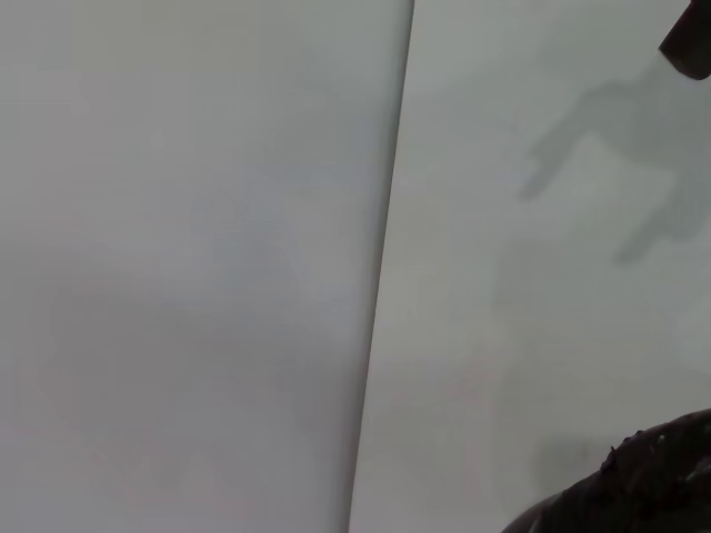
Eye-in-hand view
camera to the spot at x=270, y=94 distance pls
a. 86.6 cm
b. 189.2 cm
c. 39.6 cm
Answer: c. 39.6 cm
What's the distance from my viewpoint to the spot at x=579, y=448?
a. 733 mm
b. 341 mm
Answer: b. 341 mm
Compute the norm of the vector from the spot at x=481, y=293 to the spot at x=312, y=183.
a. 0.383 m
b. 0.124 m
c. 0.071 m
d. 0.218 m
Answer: b. 0.124 m
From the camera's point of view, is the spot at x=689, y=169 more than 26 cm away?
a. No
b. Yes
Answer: b. Yes
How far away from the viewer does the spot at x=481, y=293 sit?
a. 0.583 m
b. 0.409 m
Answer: b. 0.409 m
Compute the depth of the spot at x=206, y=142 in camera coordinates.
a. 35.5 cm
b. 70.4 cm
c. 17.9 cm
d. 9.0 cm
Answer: a. 35.5 cm
